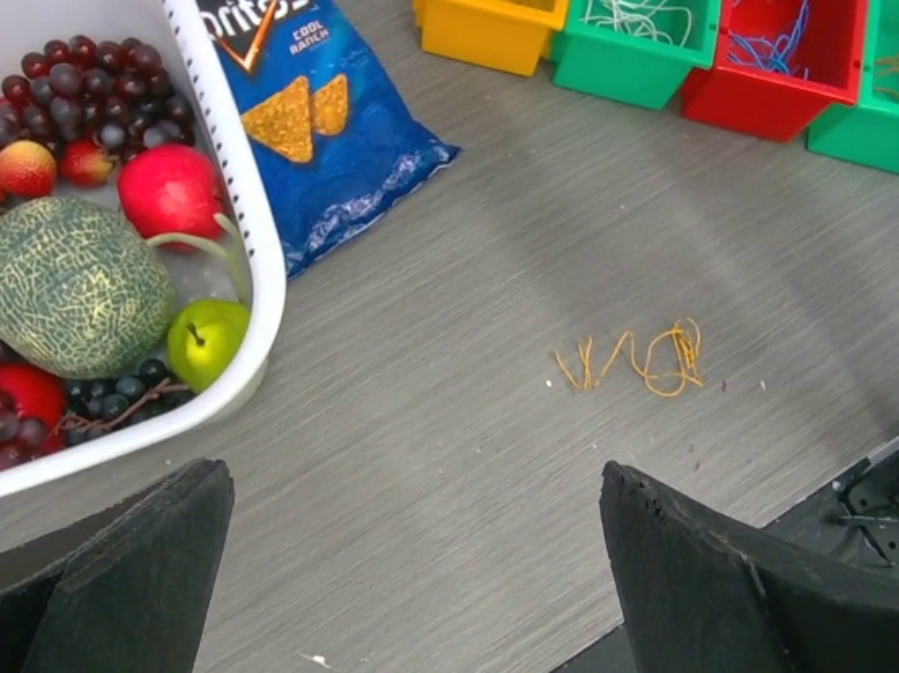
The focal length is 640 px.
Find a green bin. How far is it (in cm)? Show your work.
Position in the image: (602, 60)
Edges: (551, 55), (712, 55)
Span in the image = 712 - 551 = 161 px
Physical span ≈ 12.8 cm
Distance from the camera = focal length × physical span / span in the image = 640 × 12.8 / 161 = 50.9 cm
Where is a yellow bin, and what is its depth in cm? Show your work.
Position in the image: (490, 33)
Edges: (421, 38), (550, 38)
Span in the image = 550 - 421 = 129 px
Physical span ≈ 11.0 cm
Distance from the camera = focal length × physical span / span in the image = 640 × 11.0 / 129 = 54.6 cm
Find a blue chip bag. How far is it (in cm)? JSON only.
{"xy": [338, 145], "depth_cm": 51.4}
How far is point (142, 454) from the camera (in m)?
0.488
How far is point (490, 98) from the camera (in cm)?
56.1
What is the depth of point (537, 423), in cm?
51.8
